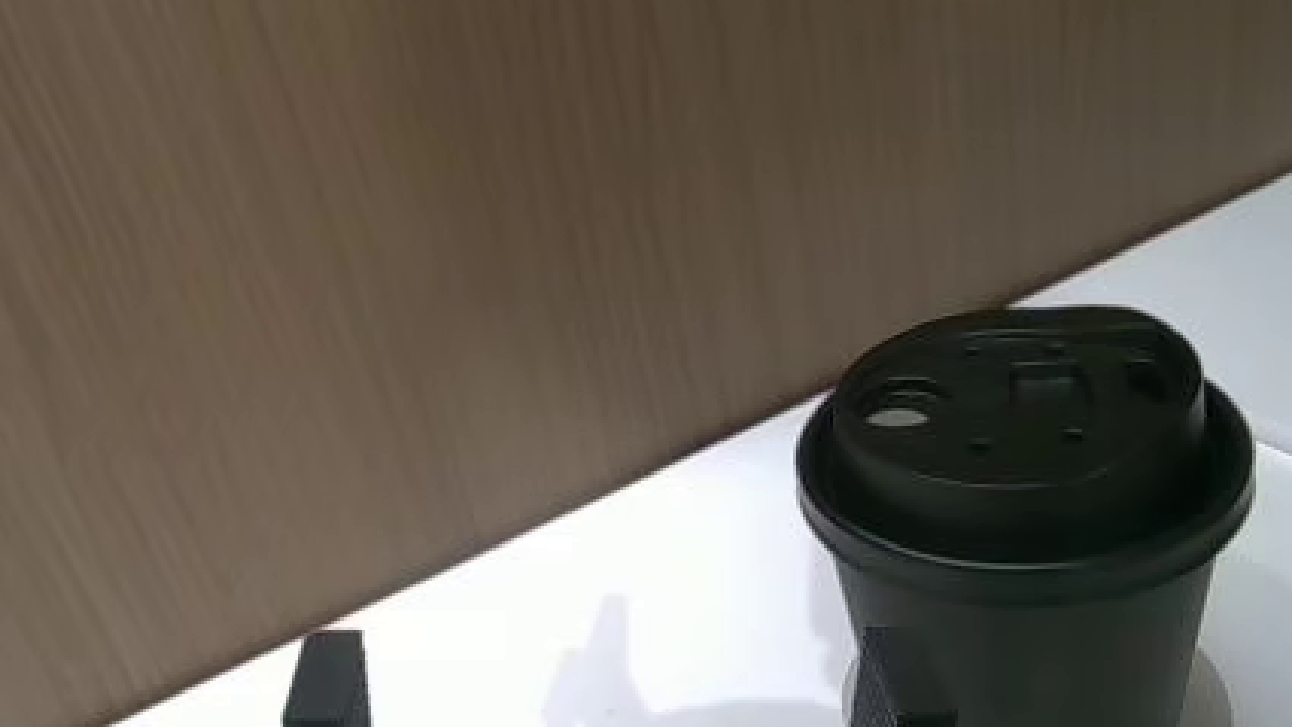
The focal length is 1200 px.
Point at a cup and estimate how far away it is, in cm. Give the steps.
Location: (1029, 479)
Endpoints: (799, 461), (1204, 591)
Apparent span = sqrt((1204 - 799)**2 + (591 - 461)**2) = 425 px
Real span ~ 8.1 cm
Depth = focal length * real span / apparent span = 1200 * 8.1 / 425 = 22.9 cm
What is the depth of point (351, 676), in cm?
16.8
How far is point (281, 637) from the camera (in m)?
0.399
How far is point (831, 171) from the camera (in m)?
0.431
